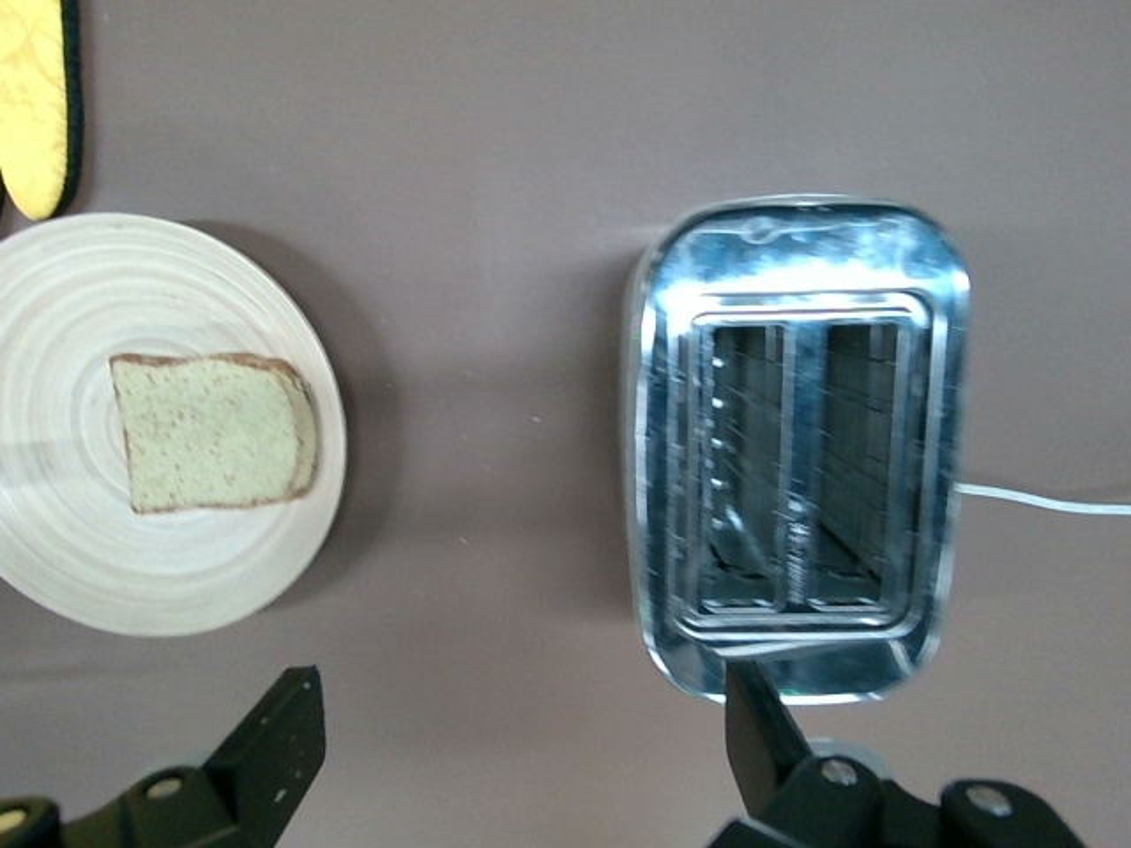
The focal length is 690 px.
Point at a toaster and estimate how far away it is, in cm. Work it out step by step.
Pixel: (799, 451)
Opposite edges: (794, 196), (802, 703)
Size in the image = sqrt((802 - 794)^2 + (703 - 196)^2) = 507 px
True size: about 24.6 cm
Depth = focal length * true size / size in the image = 690 * 24.6 / 507 = 33.5 cm
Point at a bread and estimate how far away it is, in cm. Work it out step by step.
Pixel: (212, 433)
Opposite edges: (213, 355), (219, 507)
Size in the image = sqrt((219 - 213)^2 + (507 - 355)^2) = 152 px
True size: about 10.9 cm
Depth = focal length * true size / size in the image = 690 * 10.9 / 152 = 49.5 cm
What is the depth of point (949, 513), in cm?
32.6
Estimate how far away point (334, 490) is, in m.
0.48
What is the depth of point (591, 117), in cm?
46.9
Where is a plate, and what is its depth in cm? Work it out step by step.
Pixel: (106, 575)
Opposite edges: (174, 223), (174, 635)
Size in the image = 635 - 223 = 412 px
True size: about 30.5 cm
Depth = focal length * true size / size in the image = 690 * 30.5 / 412 = 51.1 cm
